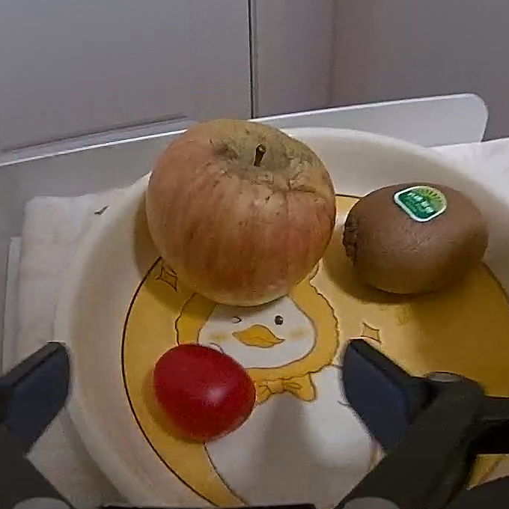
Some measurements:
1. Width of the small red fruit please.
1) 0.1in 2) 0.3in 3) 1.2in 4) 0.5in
3
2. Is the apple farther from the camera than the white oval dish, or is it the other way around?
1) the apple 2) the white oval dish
2
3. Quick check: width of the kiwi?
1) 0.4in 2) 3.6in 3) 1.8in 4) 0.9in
3
